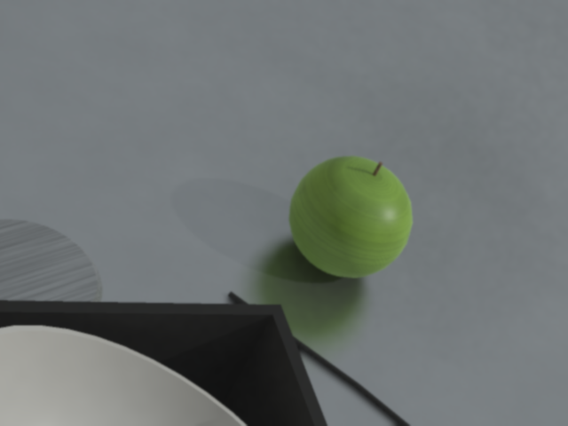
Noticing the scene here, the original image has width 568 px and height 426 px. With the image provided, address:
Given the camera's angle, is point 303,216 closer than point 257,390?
No

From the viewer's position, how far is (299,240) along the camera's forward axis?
64.0 cm

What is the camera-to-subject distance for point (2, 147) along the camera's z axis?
2.087ft

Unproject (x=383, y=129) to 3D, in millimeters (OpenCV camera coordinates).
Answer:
(82, -69, 826)

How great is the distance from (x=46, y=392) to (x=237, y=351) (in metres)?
0.094

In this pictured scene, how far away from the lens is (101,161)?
662 millimetres

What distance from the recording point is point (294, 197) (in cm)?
64.8

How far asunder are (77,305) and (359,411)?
0.773ft

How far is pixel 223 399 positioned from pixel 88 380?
94mm

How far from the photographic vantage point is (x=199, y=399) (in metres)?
0.411

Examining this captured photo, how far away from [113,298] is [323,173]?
15.4 centimetres

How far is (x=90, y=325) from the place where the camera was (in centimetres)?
40.7

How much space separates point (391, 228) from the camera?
625 mm

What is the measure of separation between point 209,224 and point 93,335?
250 millimetres

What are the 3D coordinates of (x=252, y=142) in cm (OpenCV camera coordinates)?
(-2.3, -5.2, 74.2)

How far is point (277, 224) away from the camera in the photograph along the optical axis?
26.86 inches

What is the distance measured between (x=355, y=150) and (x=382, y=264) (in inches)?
6.67

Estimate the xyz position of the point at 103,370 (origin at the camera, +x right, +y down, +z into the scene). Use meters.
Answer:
(-0.072, 0.063, 0.402)

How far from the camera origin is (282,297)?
63.1 centimetres
